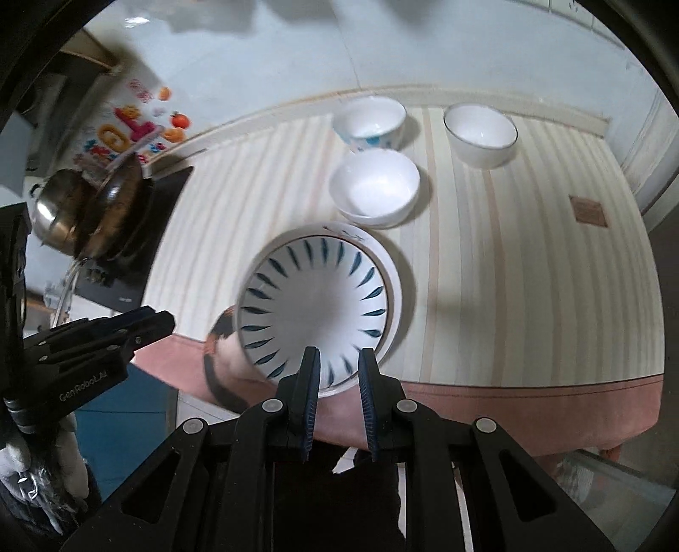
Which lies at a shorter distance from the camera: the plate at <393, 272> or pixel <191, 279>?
plate at <393, 272>
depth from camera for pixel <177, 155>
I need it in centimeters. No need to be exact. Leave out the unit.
56
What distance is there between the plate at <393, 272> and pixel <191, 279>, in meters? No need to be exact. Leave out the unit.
0.34
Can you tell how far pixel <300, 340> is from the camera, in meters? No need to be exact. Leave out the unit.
0.29
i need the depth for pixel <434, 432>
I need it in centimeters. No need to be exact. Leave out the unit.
6
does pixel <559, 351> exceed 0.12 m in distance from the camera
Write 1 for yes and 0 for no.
1
